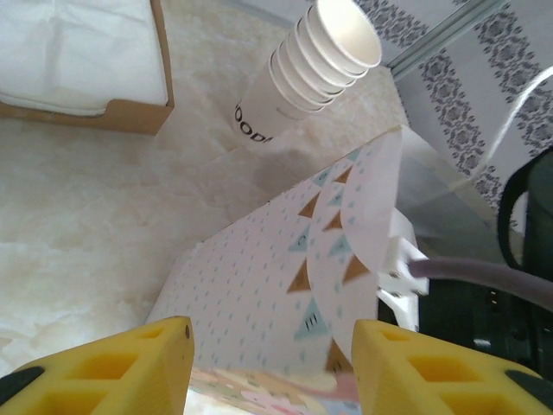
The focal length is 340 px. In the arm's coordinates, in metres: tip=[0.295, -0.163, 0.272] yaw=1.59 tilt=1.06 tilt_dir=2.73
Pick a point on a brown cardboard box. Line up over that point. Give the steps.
Brown cardboard box: at (123, 116)
Spot straight below the gripper: (88, 359)
Gap right in the image ≈ -0.024 m, after correcting for the viewing angle (in raw pixels, the point is right of the landing spot)
Gap up in the image ≈ 0.221 m
Image right, in the arm's axes = (cos(yaw), sin(yaw)) = (cos(1.59), sin(1.59)) = (-0.019, 1.000)
Image up, in the arm's axes = (-sin(yaw), cos(yaw)) = (-1.000, -0.019)
Move = gap right · image right + gap up · image up = -0.024 · (-0.019, 1.000) + 0.221 · (-1.000, -0.019) = (-0.221, -0.028) m
Goal = tip + move = (0.295, -0.163) + (-0.221, -0.028) = (0.074, -0.191) m
Distance to move = √((-0.221)² + (-0.028)²) = 0.223 m
Lined up to begin with (within 0.02 m)? 0.223 ≥ 0.02, so no
